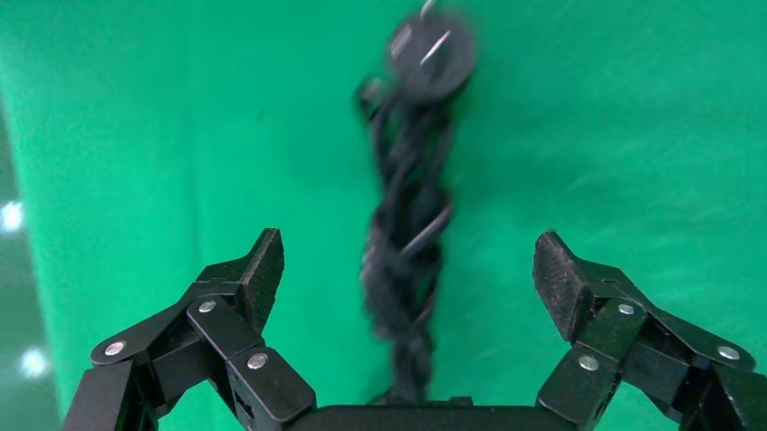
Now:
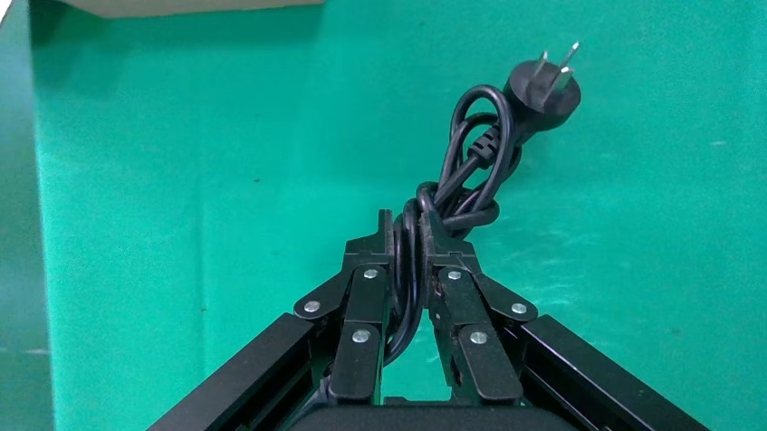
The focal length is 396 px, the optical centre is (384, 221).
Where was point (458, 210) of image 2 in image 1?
moved
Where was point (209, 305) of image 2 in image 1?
hidden
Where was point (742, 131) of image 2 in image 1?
out of view
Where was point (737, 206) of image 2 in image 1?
out of view
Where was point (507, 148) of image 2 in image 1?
moved
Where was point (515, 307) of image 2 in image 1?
on the gripper
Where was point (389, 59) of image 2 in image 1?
out of view
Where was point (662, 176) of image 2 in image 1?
out of view
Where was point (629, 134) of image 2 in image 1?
out of view
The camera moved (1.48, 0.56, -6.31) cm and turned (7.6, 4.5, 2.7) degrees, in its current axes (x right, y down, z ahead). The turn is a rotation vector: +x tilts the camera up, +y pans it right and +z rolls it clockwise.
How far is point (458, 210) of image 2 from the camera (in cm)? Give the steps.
Match in image 1: it moved, so can't triangulate
Depth by eye ≈ 17.4 cm
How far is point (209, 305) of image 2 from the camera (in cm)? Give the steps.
Match in image 1: hidden, so can't triangulate
Depth by eye ≈ 29.4 cm
